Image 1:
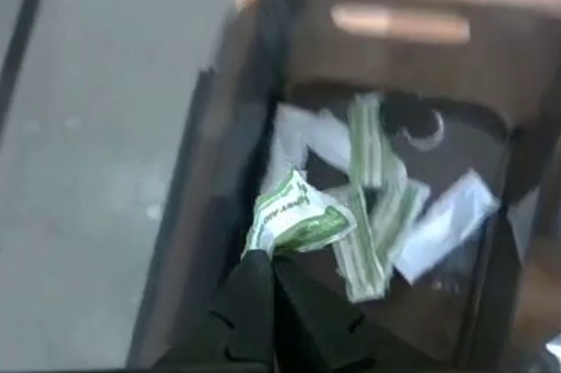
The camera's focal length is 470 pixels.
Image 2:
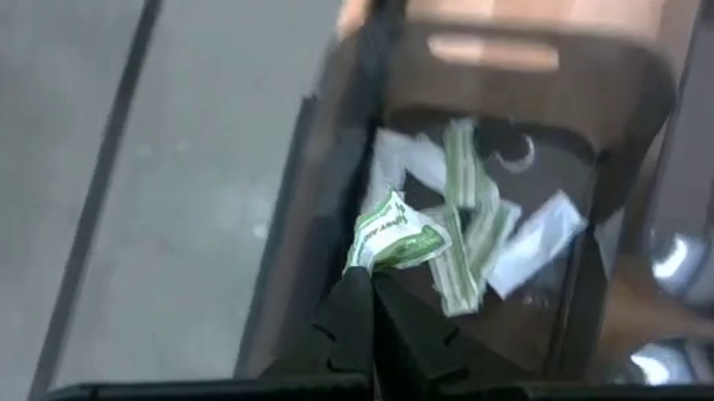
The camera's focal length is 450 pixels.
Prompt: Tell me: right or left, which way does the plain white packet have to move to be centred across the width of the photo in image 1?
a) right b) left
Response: b) left

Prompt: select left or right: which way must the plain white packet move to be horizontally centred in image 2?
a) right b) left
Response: b) left

